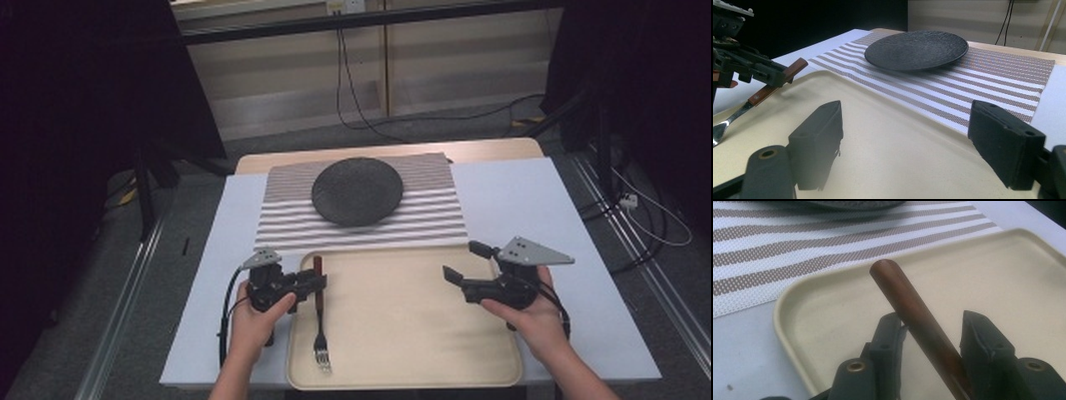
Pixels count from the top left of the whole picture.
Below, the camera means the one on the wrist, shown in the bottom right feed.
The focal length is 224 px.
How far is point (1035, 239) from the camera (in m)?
0.344
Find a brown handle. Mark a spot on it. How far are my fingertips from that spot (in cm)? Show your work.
Where the fingertips would meet: pixel (930, 331), depth ≈ 11.4 cm
Brown handle: pixel (908, 305), depth ≈ 8.8 cm
Forward = object depth - fingertip depth = 8.8 - 11.4 = -2.6 cm
Right of the fingertips ≈ -1.0 cm
Down from the fingertips ≈ -1.2 cm
Distance = sqrt(forward^2 + right^2 + down^2) = sqrt((-2.6)^2 + (-1.0)^2 + (-1.2)^2) = 3.0 cm
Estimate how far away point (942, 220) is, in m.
0.290
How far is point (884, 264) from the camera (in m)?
0.087
